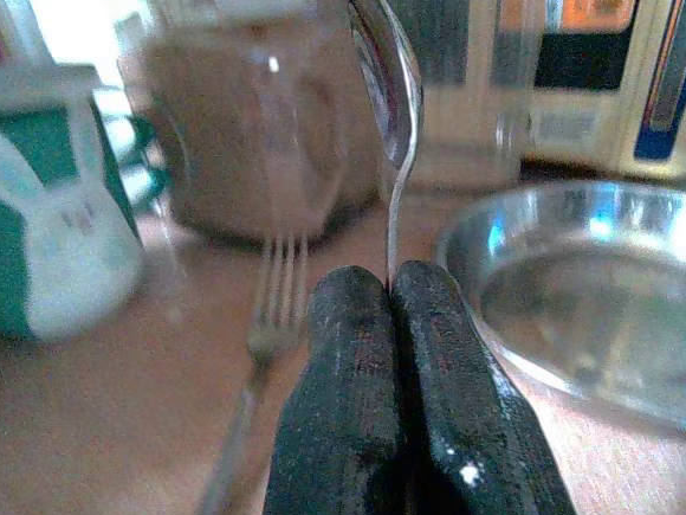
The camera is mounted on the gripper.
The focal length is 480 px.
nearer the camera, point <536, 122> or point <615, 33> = point <615, 33>
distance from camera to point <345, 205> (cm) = 26.8
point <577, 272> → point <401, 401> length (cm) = 18.8
